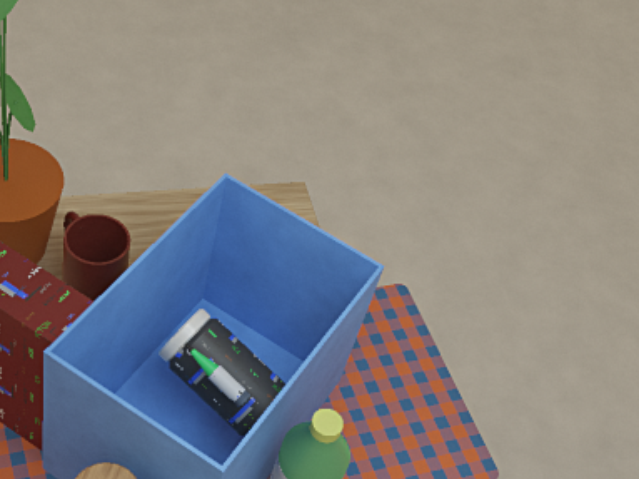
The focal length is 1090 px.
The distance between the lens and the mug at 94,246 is 129.9 cm.
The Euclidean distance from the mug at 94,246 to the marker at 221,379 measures 30.0 cm.
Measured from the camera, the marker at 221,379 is 109.3 cm away.
